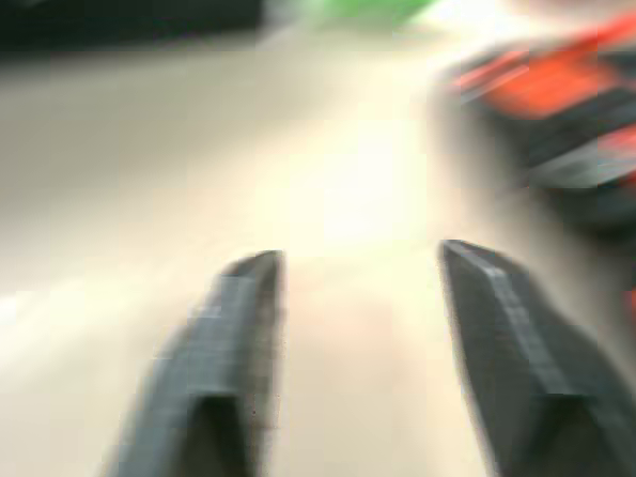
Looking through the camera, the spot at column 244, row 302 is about 3 inches away.
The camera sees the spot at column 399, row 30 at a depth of 13 inches.
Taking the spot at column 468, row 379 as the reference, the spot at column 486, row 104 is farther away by 6 inches.
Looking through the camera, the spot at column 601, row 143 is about 7 inches away.
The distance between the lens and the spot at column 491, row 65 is 10 inches.
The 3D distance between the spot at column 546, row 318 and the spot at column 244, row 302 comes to 2 inches.
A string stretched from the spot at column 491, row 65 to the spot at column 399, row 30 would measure 4 inches.
